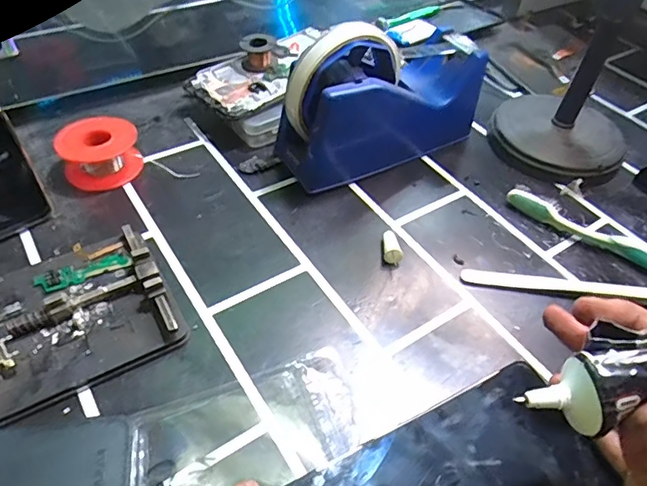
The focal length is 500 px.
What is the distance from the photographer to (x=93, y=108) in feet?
1.357

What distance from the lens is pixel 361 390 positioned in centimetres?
25.6

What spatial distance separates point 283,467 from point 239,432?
0.027m

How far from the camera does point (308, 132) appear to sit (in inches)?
13.30

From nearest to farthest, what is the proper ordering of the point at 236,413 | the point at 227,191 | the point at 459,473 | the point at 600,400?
the point at 600,400 < the point at 459,473 < the point at 236,413 < the point at 227,191

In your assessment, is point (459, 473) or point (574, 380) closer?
point (574, 380)

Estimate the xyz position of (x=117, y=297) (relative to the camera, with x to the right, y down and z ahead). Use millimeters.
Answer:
(-116, 31, 279)

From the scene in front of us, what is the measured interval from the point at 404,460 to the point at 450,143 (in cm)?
26.9

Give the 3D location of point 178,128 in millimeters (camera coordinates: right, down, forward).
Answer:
(-118, -94, 405)

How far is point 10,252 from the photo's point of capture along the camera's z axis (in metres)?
0.307

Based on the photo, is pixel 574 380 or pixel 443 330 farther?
pixel 443 330

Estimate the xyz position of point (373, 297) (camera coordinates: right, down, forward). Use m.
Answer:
(0.031, 0.033, 0.302)

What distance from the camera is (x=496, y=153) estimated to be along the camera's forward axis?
15.89 inches

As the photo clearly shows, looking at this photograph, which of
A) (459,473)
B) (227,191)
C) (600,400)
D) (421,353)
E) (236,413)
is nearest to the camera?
(600,400)

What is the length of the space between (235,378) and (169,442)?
0.143ft

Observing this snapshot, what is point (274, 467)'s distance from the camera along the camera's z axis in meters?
0.231

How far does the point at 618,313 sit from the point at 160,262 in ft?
0.819

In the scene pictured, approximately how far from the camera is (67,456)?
0.219 metres

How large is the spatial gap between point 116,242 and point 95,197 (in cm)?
5.8

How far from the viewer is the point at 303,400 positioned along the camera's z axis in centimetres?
24.9

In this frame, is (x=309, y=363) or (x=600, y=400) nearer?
(x=600, y=400)

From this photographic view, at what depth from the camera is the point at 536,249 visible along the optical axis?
33.7 cm
